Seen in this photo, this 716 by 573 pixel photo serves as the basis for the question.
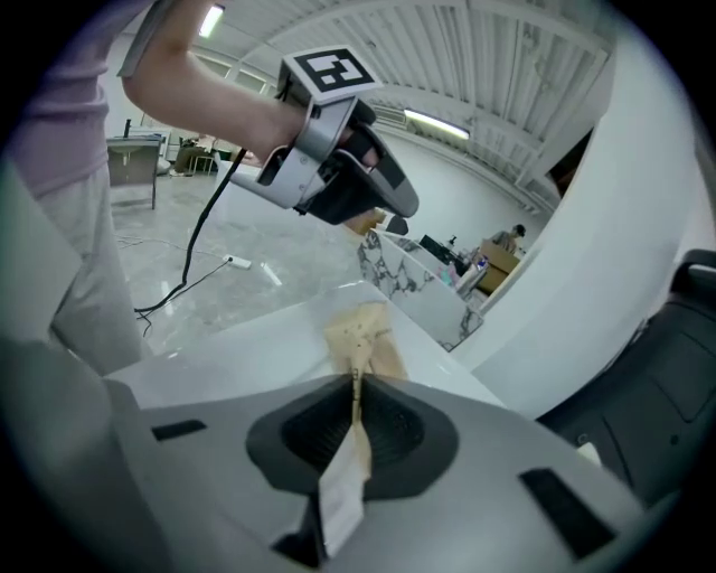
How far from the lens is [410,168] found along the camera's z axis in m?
3.221

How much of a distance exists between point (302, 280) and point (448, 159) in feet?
12.636

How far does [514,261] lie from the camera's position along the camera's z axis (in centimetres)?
115.3

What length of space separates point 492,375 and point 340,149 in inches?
17.86

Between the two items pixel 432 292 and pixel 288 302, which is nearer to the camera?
pixel 432 292

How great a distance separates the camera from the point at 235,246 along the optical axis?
1.367m

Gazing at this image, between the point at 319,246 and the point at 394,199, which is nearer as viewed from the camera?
the point at 394,199

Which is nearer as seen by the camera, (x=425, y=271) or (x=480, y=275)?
(x=425, y=271)

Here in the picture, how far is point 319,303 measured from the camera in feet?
0.562

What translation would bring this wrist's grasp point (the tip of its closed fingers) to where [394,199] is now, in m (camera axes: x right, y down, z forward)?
(0.042, -0.144, 0.051)

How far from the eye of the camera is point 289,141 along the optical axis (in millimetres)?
111

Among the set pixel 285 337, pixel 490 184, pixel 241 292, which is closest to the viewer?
pixel 285 337

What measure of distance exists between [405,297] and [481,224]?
351.7 centimetres

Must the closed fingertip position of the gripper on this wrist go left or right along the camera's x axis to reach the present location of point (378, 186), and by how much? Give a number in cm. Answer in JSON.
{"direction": "right", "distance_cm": 2.5}

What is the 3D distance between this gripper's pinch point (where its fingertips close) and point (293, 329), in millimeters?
60

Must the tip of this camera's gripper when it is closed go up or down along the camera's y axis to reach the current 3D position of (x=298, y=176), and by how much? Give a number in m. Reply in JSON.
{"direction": "up", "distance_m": 0.147}

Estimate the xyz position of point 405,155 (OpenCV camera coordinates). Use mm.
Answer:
(1047, -3057, 3167)

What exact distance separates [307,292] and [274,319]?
51.72 inches

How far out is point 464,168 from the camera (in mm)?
2723

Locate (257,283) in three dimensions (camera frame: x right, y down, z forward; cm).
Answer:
(-78.1, -4.5, 118.5)

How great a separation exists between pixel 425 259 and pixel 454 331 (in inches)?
19.45

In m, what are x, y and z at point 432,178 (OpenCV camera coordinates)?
(1.567, -2.388, 3.079)

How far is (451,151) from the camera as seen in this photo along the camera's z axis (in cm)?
262.1

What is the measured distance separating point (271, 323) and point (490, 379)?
0.420 meters

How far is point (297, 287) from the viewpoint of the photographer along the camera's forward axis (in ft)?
4.535

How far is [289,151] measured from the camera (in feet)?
0.369

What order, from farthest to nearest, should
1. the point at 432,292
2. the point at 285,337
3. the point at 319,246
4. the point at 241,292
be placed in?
the point at 319,246
the point at 241,292
the point at 432,292
the point at 285,337
